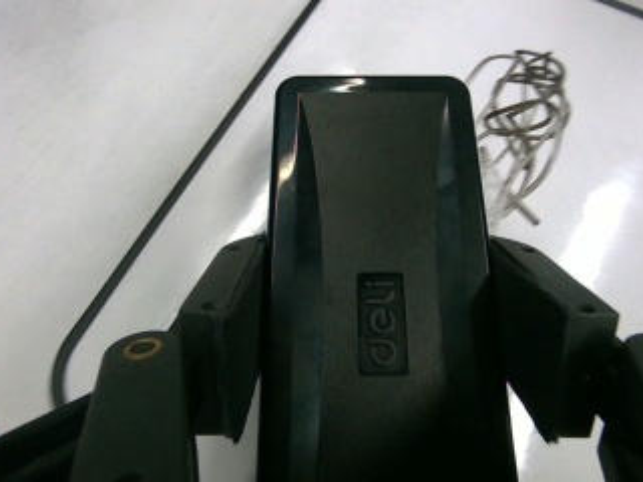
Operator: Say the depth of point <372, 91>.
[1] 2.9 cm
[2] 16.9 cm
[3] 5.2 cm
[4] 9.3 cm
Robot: 4
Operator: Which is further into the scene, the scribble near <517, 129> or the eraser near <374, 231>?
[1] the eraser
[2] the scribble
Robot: 2
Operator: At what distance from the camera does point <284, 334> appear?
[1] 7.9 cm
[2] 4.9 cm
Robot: 1
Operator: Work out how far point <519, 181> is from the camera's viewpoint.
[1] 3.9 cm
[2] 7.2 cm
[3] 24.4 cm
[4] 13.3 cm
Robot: 4
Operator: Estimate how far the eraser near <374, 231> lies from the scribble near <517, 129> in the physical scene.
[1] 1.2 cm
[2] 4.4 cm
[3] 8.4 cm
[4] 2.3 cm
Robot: 3
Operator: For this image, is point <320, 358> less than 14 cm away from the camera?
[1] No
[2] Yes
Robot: 2
